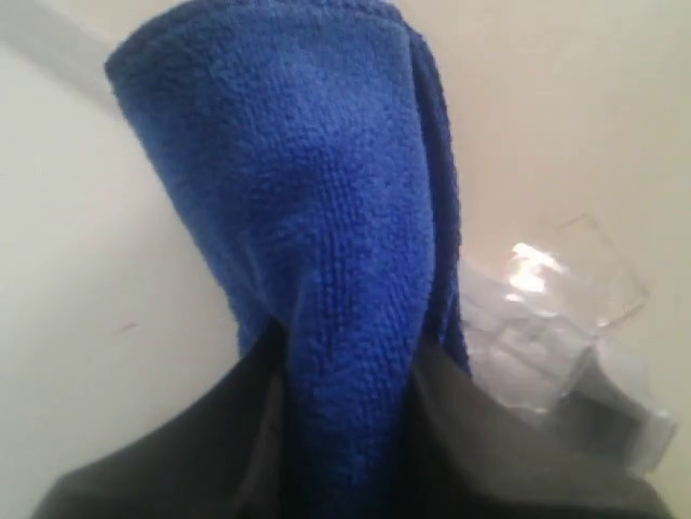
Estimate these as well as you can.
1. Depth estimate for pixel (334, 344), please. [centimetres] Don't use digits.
nine centimetres
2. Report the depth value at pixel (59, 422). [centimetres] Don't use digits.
fourteen centimetres
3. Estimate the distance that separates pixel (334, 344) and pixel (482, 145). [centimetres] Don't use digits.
nine centimetres
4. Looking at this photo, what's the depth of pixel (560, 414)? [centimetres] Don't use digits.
fourteen centimetres
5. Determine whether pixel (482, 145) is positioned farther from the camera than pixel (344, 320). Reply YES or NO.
YES
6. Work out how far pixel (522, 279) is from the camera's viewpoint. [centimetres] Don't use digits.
fifteen centimetres
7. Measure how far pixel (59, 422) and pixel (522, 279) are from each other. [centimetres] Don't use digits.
thirteen centimetres
